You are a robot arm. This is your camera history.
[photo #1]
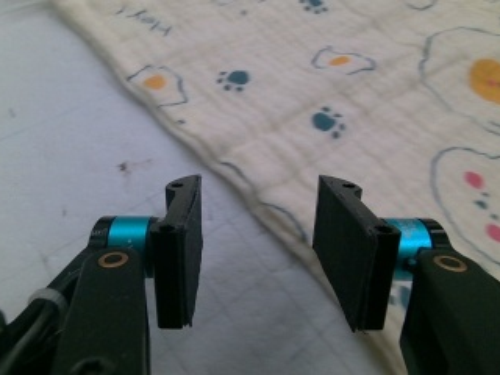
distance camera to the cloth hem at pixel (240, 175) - 12.9 centimeters
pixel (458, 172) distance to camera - 14.4 centimeters
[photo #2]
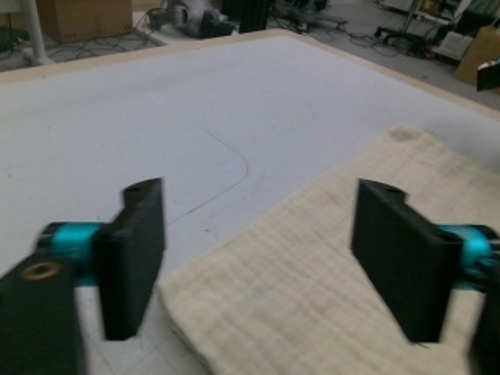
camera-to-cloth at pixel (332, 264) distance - 20.1 centimeters
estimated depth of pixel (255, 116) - 32.8 centimeters
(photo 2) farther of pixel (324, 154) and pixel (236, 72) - Pixel (236, 72)
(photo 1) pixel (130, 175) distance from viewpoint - 12.2 centimeters
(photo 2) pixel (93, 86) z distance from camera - 31.8 centimeters
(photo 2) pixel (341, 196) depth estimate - 25.3 centimeters
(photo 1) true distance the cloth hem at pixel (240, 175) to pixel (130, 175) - 4.1 centimeters
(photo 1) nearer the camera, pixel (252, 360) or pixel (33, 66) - Pixel (252, 360)
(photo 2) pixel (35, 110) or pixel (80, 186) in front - Pixel (80, 186)
